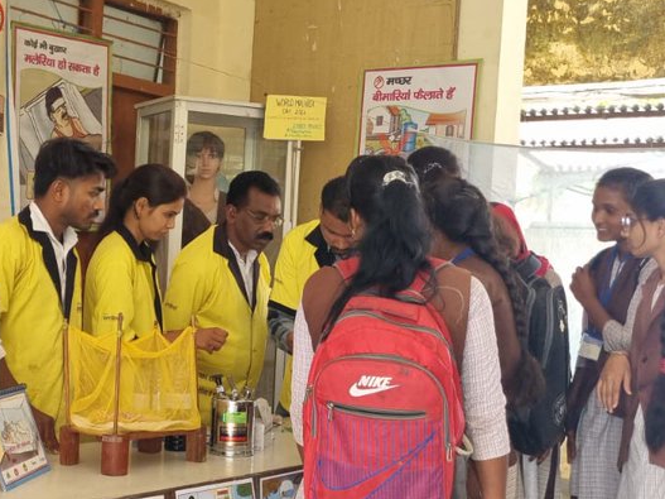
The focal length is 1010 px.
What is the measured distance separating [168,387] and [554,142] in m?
7.01

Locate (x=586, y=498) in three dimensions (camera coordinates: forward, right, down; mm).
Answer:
(3206, 764, 762)

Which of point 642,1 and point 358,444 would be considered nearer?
point 358,444

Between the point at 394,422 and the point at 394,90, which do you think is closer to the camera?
the point at 394,422

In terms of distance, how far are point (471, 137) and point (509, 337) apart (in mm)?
2430

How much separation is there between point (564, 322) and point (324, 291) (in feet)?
3.90

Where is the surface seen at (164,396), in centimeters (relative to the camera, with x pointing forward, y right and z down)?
(234, -39, 34)

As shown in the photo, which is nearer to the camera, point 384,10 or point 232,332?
point 232,332

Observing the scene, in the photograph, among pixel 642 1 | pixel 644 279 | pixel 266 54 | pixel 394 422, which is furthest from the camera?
pixel 642 1

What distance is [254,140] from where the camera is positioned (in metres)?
5.08

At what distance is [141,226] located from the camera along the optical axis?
2.85 metres

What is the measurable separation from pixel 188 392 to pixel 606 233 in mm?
1637

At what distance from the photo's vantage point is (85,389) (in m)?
2.26

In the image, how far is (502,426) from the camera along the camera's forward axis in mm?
2046

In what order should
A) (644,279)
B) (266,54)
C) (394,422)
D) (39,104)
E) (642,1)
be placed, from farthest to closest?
1. (642,1)
2. (266,54)
3. (39,104)
4. (644,279)
5. (394,422)

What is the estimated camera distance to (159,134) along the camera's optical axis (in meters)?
4.79

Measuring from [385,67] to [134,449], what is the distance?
9.14ft

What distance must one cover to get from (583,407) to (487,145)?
5.07 feet

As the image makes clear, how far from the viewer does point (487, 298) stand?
203 cm

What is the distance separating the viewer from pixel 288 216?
5.09 meters

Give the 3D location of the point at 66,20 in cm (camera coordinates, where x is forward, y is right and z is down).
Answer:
(457, -123, -105)

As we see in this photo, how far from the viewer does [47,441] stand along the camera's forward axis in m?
2.47

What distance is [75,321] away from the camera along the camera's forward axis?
103 inches
